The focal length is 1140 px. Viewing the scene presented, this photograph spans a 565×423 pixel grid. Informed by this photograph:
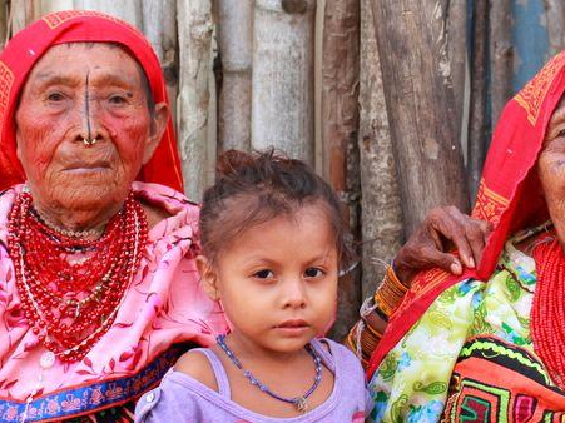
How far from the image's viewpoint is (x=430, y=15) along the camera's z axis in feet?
9.95

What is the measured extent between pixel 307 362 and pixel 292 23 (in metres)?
1.40

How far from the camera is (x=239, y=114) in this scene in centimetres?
369

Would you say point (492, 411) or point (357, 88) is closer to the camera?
point (492, 411)

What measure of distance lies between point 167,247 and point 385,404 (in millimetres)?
646

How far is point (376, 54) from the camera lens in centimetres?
344

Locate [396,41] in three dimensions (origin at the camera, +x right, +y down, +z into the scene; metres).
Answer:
(0.31, -0.46, 3.04)

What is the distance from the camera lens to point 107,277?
8.94 ft

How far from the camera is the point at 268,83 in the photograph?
3.56 meters

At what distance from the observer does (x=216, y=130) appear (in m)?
3.76

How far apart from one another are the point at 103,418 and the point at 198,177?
3.70 ft

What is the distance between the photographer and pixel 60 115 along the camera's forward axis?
2.65m

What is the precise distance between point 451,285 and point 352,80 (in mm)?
1078

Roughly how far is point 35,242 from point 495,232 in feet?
3.57

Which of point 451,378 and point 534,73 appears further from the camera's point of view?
point 534,73

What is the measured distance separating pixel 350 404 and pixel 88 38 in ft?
3.49

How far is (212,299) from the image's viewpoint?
2.75m

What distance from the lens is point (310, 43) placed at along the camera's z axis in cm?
360

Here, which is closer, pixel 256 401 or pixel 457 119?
pixel 256 401

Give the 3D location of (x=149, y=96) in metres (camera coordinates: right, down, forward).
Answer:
(-0.33, -0.29, 2.82)

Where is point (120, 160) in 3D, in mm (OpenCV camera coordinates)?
(-386, -121, 2708)
